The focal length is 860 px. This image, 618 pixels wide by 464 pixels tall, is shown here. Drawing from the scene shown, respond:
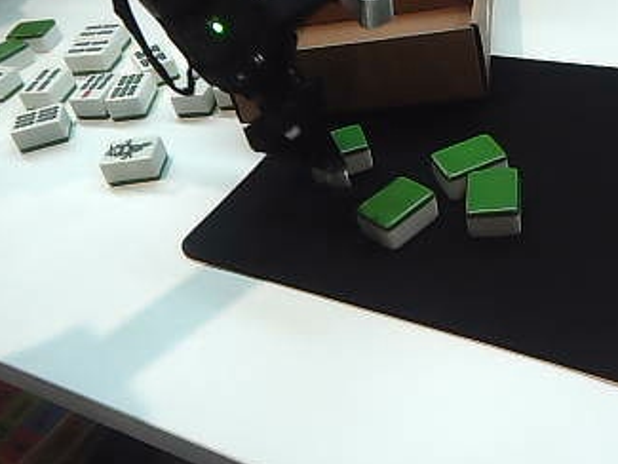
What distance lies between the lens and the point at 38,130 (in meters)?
0.757

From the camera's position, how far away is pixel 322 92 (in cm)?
52.9

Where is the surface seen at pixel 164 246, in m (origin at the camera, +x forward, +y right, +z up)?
(0.620, -0.102, -0.010)

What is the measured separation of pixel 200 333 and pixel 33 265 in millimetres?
169

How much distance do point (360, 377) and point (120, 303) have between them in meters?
0.186

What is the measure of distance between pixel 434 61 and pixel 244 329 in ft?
0.807

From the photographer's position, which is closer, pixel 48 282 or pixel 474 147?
pixel 474 147

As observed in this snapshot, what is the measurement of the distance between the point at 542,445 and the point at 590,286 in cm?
10.9

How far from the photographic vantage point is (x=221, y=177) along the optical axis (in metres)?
0.667

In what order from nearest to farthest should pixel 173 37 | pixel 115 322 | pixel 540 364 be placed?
pixel 540 364
pixel 173 37
pixel 115 322

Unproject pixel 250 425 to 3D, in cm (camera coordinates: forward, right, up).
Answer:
(48.0, -3.2, -10.5)

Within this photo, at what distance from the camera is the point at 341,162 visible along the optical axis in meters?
0.590

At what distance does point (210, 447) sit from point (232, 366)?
5.5 centimetres

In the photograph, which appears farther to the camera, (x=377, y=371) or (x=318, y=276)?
(x=318, y=276)

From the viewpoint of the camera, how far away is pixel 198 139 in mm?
719

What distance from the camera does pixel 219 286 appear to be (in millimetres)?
573

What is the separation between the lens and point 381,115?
0.675m

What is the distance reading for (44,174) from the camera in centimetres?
73.5

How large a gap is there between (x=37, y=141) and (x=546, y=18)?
0.454 meters

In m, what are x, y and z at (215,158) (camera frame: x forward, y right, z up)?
(0.690, -0.074, 0.058)

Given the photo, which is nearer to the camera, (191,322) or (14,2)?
(191,322)

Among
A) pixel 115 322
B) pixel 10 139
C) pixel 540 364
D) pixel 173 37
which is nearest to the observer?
pixel 540 364

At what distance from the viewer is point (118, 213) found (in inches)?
26.17
